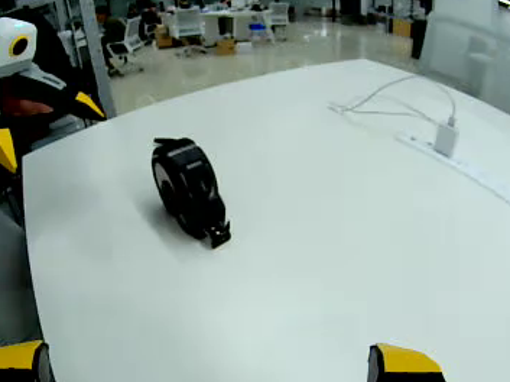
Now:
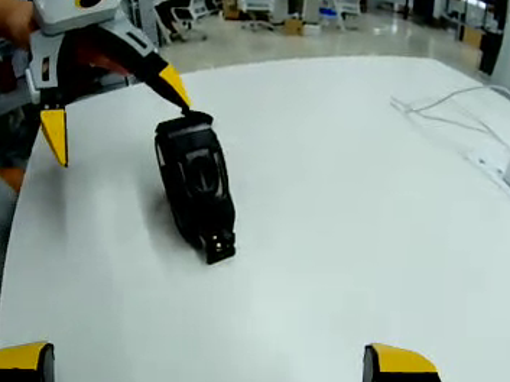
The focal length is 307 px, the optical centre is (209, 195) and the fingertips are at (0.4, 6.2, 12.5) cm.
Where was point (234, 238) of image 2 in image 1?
[229, 225]
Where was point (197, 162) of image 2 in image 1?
[195, 171]
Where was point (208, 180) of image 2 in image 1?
[206, 183]
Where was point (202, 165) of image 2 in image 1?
[200, 173]
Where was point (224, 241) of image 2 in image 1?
[221, 229]
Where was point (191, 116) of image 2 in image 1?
[173, 141]
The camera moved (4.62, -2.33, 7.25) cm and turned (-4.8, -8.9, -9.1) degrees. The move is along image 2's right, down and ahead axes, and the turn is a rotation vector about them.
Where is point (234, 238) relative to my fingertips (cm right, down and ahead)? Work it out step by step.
Same point in image 1: (229, 225)
Lens distortion: small
Corrected for the turn = (229, 225) rotated by (4.8, 8.9, 9.1) degrees = (274, 206)
Shift in x = 274 - 234 = 40 px
Pixels from centre = 274 - 209 = 65 px
Depth = (focal length * move right - pixels from centre * move ahead) / shift = (307 * 4.62 - 65 * 7.25) / 40 = (1418.34 - 471.25) / 40 = 947.09 / 40 = 23.7 cm
Right of the camera = (x - centre x) * depth / focal length = (234 - 209) * 23.7 / 307 = 1.9 cm
Down from the camera = (y - centre y) * depth / focal length = (238 - 195) * 23.7 / 307 = 3.3 cm
From the fingertips = (right, down, depth) - fingertips = (1.9, 3.3, 23.7) - (0.4, 6.2, 12.5) = (1.5, -2.9, 11.2) cm
Between the fingers? no
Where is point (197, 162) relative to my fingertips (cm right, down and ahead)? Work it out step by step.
Same point in image 1: (195, 171)
Lens distortion: small
Corrected for the turn = (195, 171) rotated by (4.8, 8.9, 9.1) degrees = (249, 147)
Shift in x = 249 - 197 = 52 px
Pixels from centre = 249 - 209 = 40 px
Depth = (focal length * move right - pixels from centre * move ahead) / shift = (307 * 4.62 - 40 * 7.25) / 52 = (1418.34 - 290) / 52 = 1128.34 / 52 = 21.7 cm
Right of the camera = (x - centre x) * depth / focal length = (197 - 209) * 21.7 / 307 = -0.8 cm
Down from the camera = (y - centre y) * depth / focal length = (162 - 195) * 21.7 / 307 = -2.3 cm
From the fingertips = (right, down, depth) - fingertips = (-0.8, -2.3, 21.7) - (0.4, 6.2, 12.5) = (-1.2, -8.5, 9.2) cm
Between the fingers? no
